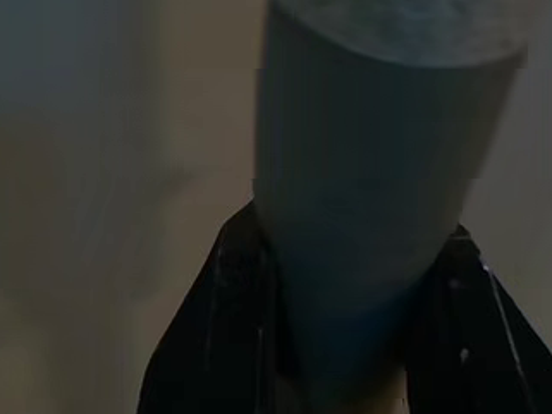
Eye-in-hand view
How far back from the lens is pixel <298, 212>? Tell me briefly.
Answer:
About 7.3cm from the camera.
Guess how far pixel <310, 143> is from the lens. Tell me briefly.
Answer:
Approximately 6.6cm.
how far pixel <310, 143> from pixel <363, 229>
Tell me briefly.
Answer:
About 1.2cm apart.
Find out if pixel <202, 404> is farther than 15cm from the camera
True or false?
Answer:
false
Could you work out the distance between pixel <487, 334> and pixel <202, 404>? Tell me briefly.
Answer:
About 3.0cm apart.
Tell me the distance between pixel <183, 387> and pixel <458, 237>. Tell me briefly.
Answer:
Close to 3.8cm.
